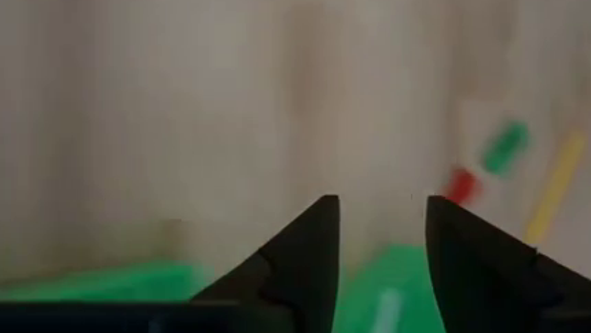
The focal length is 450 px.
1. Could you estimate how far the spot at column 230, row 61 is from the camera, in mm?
278
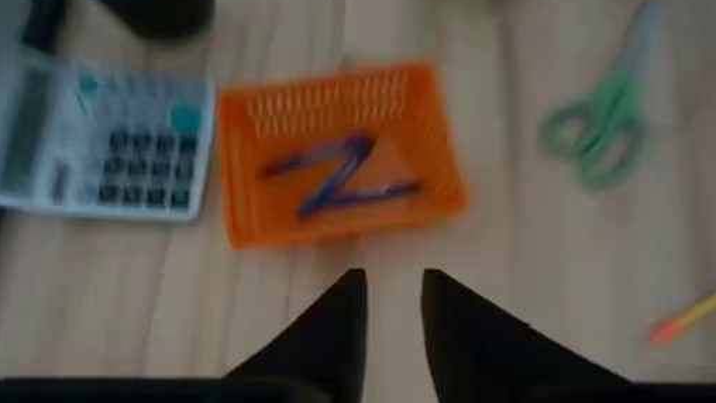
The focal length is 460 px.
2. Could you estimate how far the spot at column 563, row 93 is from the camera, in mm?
376
